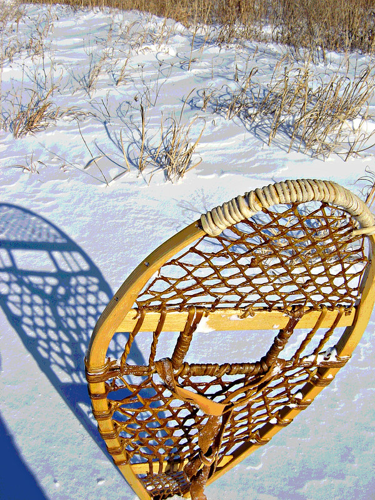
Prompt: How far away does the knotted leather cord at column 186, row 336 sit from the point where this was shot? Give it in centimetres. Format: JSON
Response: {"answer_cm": 86.9}

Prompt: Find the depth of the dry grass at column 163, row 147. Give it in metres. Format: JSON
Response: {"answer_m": 1.810}

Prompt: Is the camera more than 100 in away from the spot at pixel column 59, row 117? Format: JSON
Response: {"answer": false}

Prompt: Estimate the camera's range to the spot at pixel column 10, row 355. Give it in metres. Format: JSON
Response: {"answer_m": 1.216}

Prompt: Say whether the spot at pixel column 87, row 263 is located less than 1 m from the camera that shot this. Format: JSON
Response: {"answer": false}

